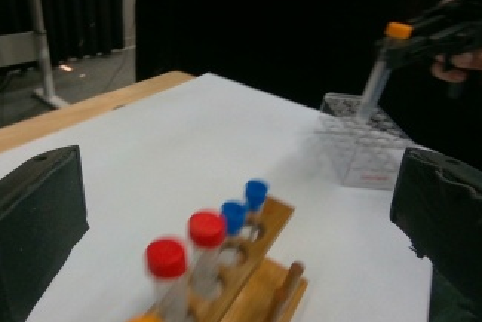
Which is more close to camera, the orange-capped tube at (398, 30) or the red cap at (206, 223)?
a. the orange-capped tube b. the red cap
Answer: b
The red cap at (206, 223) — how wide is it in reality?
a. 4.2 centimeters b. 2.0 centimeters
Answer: b
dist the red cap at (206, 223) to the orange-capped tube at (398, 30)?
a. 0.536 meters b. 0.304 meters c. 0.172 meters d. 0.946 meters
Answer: b
